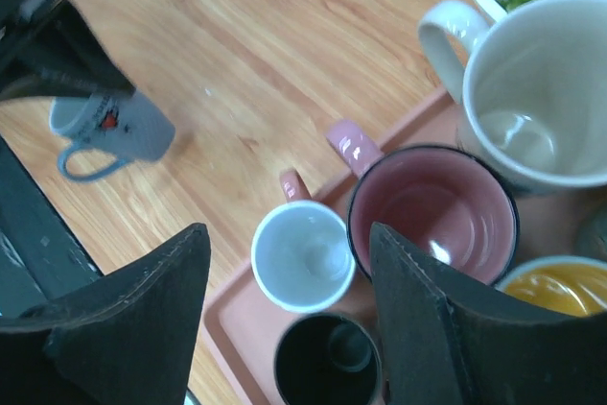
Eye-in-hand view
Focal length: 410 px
Measured only along the gripper's pointing direction, how far away from the fingertips is the black mug seen at column 328, row 375? 7 millimetres.
Suppose you drive the end effector forward by 40 millimetres. Would you still come up short of the pink tray seen at column 246, row 322? (yes/no) Yes.
Which way to the white mug seen at column 573, row 87 from the tool tip, left or right? Right.
Left or right of the gripper: the pink tray seen at column 246, row 322? Left.
